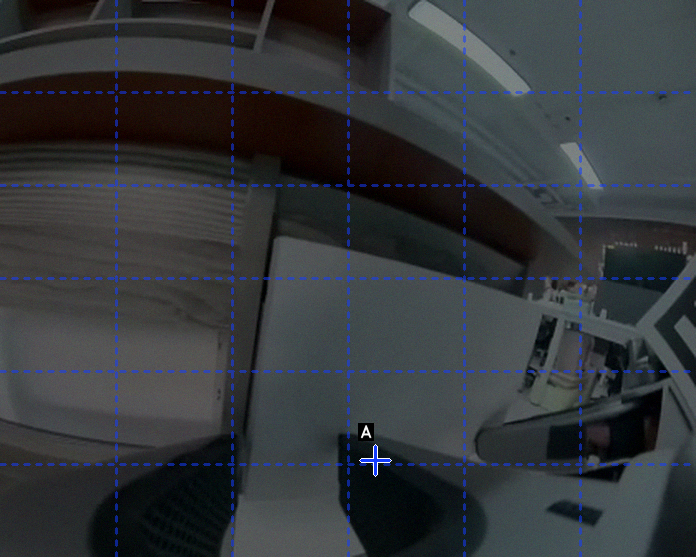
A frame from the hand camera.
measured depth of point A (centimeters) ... 5.3
